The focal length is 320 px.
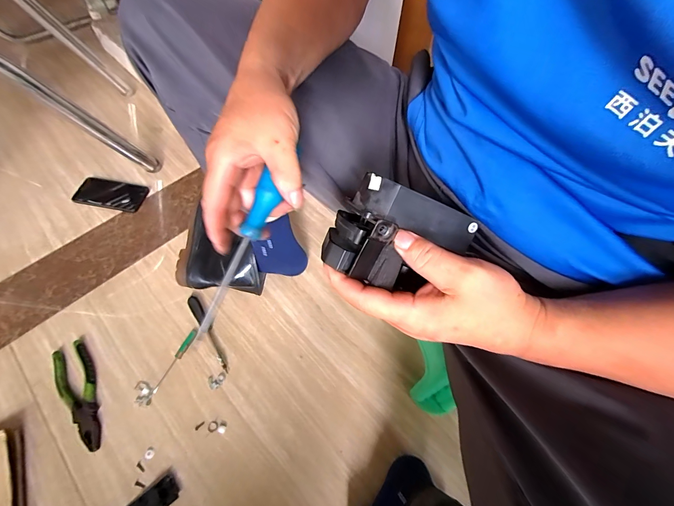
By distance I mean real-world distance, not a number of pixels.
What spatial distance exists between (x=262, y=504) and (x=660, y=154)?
24.40 inches

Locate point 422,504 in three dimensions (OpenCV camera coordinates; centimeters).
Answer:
(10.5, 30.7, 38.4)

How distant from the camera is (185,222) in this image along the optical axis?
765 mm

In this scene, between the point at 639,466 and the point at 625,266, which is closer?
the point at 639,466

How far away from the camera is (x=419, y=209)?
239 millimetres

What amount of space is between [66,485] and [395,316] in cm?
65.1

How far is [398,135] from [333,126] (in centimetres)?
7.4

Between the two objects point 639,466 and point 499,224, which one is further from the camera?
point 499,224

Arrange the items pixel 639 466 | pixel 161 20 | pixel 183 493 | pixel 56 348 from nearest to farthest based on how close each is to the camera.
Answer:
pixel 639 466 → pixel 161 20 → pixel 183 493 → pixel 56 348

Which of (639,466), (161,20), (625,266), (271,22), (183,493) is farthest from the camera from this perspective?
(183,493)

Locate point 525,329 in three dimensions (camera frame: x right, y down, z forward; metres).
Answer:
(0.125, 0.051, 0.210)

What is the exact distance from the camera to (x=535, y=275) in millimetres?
254

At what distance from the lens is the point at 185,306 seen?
66.5 centimetres

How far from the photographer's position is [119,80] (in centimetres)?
104.5

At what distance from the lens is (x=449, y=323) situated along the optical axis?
0.213 meters

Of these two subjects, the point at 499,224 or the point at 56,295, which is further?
the point at 56,295

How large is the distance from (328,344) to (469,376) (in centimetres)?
38.2

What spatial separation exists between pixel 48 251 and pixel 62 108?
31.0 centimetres

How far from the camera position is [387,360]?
604mm

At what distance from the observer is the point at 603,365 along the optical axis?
0.667ft

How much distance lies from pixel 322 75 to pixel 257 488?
23.66 inches

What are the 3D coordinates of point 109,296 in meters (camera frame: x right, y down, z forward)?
(-0.469, 0.091, 0.663)

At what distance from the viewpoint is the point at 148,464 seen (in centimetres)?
51.6
